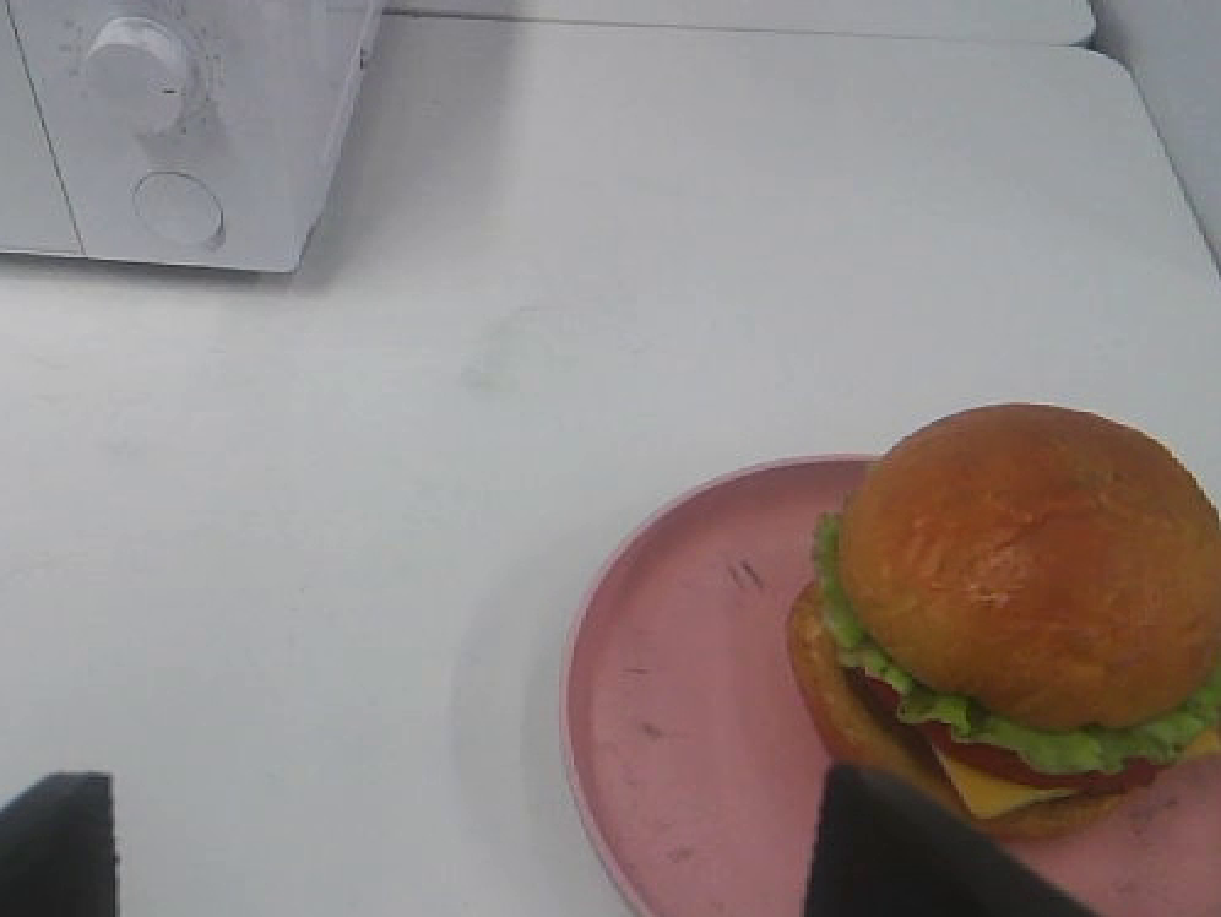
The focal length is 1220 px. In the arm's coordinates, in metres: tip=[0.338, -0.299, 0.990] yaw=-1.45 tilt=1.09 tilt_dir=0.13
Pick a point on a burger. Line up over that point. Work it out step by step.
Burger: at (1028, 616)
Where the gripper would land: below the image
Offset right in the image ≈ 0.135 m
Offset up in the image ≈ 0.121 m
Image right, in the arm's axes = (cos(yaw), sin(yaw)) = (cos(-1.45), sin(-1.45)) = (0.121, -0.993)
Image up, in the arm's axes = (-sin(yaw), cos(yaw)) = (0.993, 0.121)
Move = offset right · image right + offset up · image up = 0.135 · (0.121, -0.993) + 0.121 · (0.993, 0.121) = (0.136, -0.119) m
New position = tip + move = (0.338, -0.299) + (0.136, -0.119) = (0.474, -0.418) m
Distance to move = √(0.136² + (-0.119)²) = 0.181 m
Lined up already (within 0.02 m)? 0.181 ≥ 0.02, so no
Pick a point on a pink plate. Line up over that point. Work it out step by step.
Pink plate: at (680, 734)
Where the gripper would land: below the image
Offset right in the image ≈ 0.071 m
Offset up in the image ≈ 0.151 m
Image right, in the arm's axes = (cos(yaw), sin(yaw)) = (cos(-1.45), sin(-1.45)) = (0.121, -0.993)
Image up, in the arm's axes = (-sin(yaw), cos(yaw)) = (0.993, 0.121)
Move = offset right · image right + offset up · image up = 0.071 · (0.121, -0.993) + 0.151 · (0.993, 0.121) = (0.159, -0.052) m
New position = tip + move = (0.338, -0.299) + (0.159, -0.052) = (0.497, -0.351) m
Distance to move = √(0.159² + (-0.052)²) = 0.167 m
Lined up already (within 0.02 m)? 0.167 ≥ 0.02, so no
